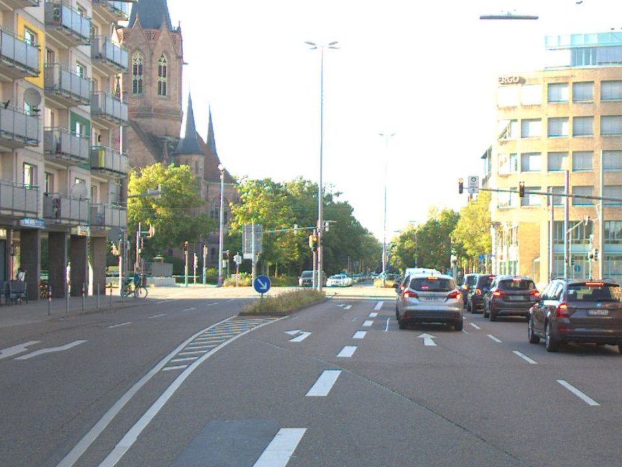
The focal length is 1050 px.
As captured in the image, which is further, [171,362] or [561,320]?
[561,320]

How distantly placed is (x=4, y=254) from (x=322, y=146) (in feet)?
76.6

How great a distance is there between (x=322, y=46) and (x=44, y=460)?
5570cm

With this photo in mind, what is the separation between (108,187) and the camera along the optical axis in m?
59.2

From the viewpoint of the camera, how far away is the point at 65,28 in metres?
50.9

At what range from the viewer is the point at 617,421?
34.5ft

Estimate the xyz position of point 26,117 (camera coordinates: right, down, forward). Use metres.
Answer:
(-11.53, -4.48, 43.19)

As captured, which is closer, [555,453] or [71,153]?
[555,453]

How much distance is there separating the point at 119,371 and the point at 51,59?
3807 cm

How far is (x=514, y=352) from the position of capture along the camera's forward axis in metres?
20.0

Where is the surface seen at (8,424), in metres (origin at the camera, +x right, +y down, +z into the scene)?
(-3.03, 1.83, 10.61)

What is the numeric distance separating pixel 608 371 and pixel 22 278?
35.4 m

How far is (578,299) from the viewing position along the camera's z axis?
20235 mm

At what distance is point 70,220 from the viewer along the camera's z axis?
49.4 meters

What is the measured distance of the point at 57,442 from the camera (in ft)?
31.0

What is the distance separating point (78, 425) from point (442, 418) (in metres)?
3.65

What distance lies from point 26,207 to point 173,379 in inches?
1201

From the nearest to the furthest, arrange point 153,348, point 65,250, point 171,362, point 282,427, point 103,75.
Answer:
point 282,427 < point 171,362 < point 153,348 < point 65,250 < point 103,75

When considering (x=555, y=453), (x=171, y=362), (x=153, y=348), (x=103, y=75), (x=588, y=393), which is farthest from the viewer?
(x=103, y=75)

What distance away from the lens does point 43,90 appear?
158 ft

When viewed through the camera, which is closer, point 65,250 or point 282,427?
point 282,427

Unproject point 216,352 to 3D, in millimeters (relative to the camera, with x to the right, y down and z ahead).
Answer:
(-1732, 2071, 19185)

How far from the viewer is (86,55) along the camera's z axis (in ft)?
180
